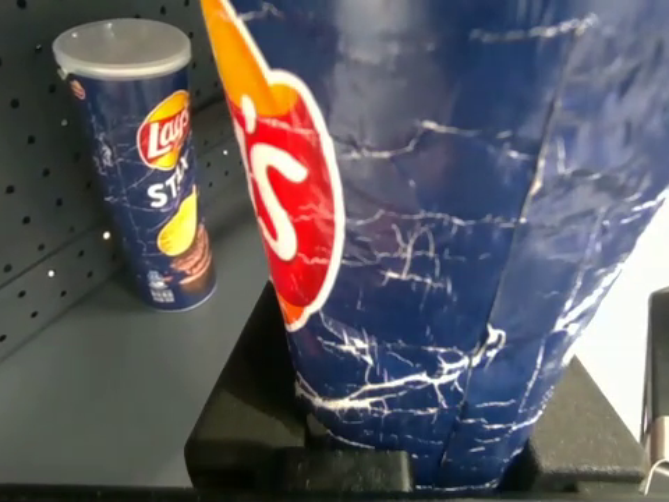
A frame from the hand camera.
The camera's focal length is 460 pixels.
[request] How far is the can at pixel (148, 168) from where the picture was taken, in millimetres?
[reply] 277 millimetres
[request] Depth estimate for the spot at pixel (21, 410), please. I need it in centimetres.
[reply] 29.9 centimetres
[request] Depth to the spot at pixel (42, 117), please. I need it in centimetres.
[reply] 29.1 centimetres
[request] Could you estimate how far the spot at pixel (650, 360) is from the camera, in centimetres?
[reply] 46.8 centimetres
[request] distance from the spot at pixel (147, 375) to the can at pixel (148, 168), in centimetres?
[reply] 15.0 centimetres
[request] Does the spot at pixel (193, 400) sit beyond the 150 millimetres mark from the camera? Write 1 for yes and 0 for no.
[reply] 1
